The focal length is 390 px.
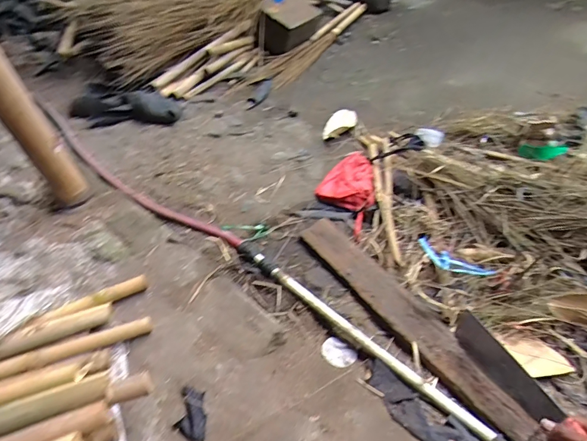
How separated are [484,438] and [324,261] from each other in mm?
451

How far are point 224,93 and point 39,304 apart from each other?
1053mm

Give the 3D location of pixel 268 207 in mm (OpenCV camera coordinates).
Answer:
(-69, -35, 1058)

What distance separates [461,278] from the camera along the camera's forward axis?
0.809 m

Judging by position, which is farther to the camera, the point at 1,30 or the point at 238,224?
the point at 1,30

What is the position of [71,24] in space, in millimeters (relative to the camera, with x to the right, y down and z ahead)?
(-979, -863, 1699)

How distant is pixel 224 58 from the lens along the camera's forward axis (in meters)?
1.542

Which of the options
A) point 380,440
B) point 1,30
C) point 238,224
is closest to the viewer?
point 380,440

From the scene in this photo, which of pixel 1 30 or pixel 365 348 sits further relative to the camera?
pixel 1 30

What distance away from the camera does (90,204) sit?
39.02 inches

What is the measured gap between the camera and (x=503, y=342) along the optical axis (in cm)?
77.4

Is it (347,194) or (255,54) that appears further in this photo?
(255,54)

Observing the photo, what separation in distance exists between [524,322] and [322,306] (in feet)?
1.303

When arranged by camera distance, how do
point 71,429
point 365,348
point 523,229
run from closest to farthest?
point 71,429 → point 365,348 → point 523,229

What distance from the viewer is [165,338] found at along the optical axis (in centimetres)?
72.6

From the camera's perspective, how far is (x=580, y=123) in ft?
4.186

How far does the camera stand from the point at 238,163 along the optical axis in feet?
4.041

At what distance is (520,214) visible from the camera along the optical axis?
33.50 inches

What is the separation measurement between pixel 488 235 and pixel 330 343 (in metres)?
0.432

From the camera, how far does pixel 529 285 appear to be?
795 millimetres

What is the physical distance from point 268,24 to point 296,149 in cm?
67.8

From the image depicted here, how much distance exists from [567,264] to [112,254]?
3.225 ft

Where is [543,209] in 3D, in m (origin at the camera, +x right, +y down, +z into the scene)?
(0.548, -0.024, 0.844)
